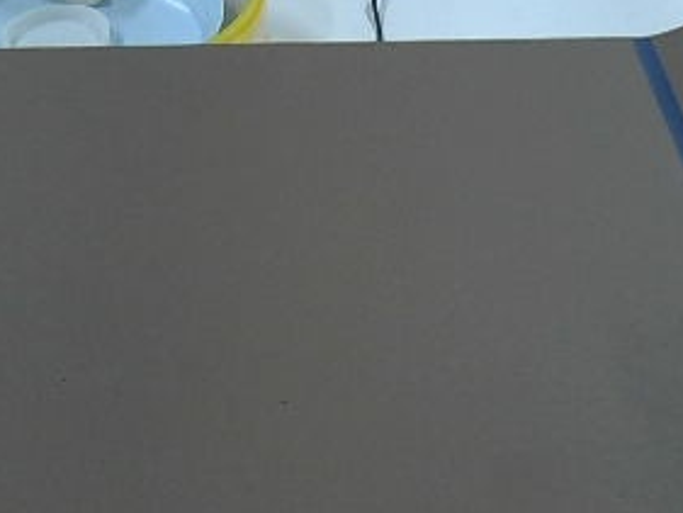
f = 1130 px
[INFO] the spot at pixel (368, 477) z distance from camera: 42.3 centimetres
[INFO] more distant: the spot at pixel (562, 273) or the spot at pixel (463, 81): The spot at pixel (463, 81)
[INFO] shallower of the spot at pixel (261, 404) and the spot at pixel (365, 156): The spot at pixel (261, 404)
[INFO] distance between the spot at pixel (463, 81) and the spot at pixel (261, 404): 27.2 centimetres
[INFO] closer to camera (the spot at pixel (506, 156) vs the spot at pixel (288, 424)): The spot at pixel (288, 424)
